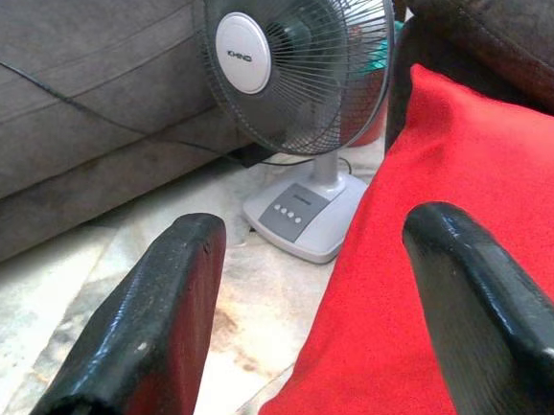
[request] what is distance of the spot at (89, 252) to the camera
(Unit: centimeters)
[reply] approx. 78.5 cm
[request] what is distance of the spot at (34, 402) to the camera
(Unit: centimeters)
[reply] approx. 58.6 cm
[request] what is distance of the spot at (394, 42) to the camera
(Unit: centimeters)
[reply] approx. 41.5 cm
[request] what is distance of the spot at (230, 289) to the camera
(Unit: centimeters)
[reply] approx. 70.0 cm
